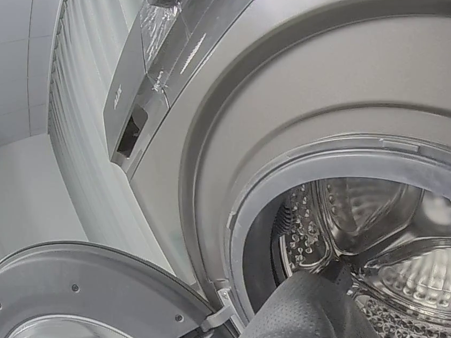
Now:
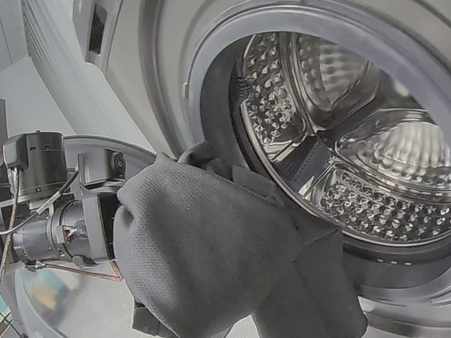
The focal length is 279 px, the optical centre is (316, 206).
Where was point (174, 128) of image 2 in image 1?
[203, 254]
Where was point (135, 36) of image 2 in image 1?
[176, 150]
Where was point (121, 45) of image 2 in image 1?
[157, 155]
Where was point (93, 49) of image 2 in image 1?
[122, 151]
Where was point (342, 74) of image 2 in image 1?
[369, 198]
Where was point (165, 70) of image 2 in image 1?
[206, 193]
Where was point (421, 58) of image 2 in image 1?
out of view
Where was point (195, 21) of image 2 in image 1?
[256, 149]
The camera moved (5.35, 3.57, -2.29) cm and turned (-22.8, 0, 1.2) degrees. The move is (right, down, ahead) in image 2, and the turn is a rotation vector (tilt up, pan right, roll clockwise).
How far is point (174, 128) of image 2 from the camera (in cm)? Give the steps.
Match in image 1: (203, 254)
Lens distortion: too large to triangulate
Depth ≈ 33.9 cm
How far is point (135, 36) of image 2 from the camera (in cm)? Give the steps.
Match in image 1: (176, 150)
Lens distortion: too large to triangulate
Depth ≈ 23.0 cm
